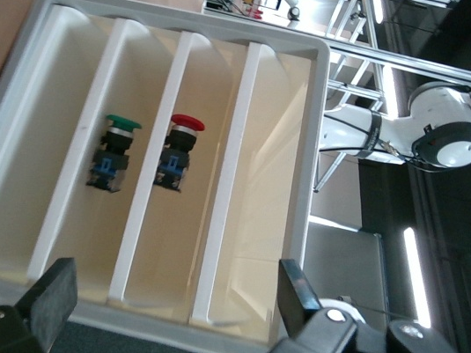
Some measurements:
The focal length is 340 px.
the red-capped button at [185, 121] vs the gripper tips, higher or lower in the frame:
higher
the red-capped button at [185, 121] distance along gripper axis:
20.2 centimeters
